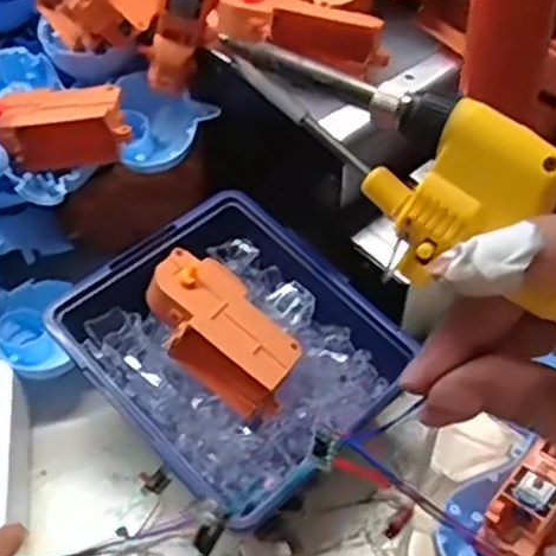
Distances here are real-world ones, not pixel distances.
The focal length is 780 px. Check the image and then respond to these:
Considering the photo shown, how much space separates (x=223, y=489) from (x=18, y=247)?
0.206 m

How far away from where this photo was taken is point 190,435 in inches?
16.59

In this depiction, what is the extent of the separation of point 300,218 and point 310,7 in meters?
0.145

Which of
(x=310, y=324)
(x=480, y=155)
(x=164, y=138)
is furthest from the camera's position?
(x=164, y=138)

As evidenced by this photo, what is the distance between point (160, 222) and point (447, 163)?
0.376 meters

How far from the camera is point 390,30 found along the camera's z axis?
18.54 inches

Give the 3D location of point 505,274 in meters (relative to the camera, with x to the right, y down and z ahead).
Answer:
(0.058, -0.001, 0.196)

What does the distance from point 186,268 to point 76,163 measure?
0.098 meters

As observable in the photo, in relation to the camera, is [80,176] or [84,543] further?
[80,176]

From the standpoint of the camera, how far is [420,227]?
0.721ft

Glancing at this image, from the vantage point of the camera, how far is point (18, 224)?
0.506m

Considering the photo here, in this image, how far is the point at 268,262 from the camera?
1.594ft

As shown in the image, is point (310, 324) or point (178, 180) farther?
point (178, 180)

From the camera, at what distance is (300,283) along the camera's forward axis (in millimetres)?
467

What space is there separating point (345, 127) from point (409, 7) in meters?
0.092

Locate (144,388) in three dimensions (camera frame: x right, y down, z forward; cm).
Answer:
(-7.4, 6.1, 43.4)

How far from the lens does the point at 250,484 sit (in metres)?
0.413

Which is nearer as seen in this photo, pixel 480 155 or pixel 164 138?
pixel 480 155

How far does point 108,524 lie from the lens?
42.7 centimetres

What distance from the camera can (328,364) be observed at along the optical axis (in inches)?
17.70

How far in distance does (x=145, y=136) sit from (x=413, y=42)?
0.180 metres

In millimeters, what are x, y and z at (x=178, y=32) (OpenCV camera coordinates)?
(-58, -144, 456)

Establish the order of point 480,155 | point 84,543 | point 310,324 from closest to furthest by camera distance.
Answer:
point 480,155
point 84,543
point 310,324
